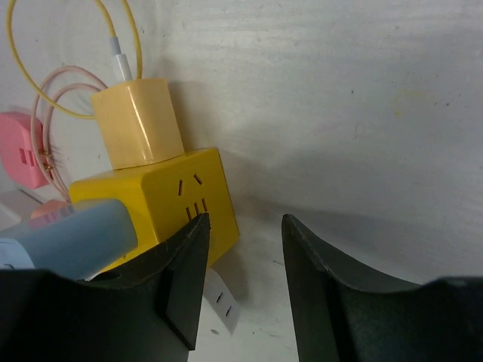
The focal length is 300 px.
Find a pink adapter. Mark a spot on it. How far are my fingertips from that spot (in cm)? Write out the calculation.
Where the fingertips would meet: pixel (244, 221), depth ≈ 14.9 cm
Pink adapter: pixel (17, 157), depth ≈ 26.2 cm
Forward = object depth − fingertip depth = 26.2 − 14.9 = 11.3 cm
Right of the fingertips ≈ -20.4 cm
Down from the fingertips ≈ -4.3 cm
Straight-line distance = √(forward² + right² + down²) = √(11.3² + (-20.4)² + (-4.3)²) = 23.7 cm
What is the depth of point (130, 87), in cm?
14.3
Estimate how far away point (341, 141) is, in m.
0.135
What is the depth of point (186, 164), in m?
0.152
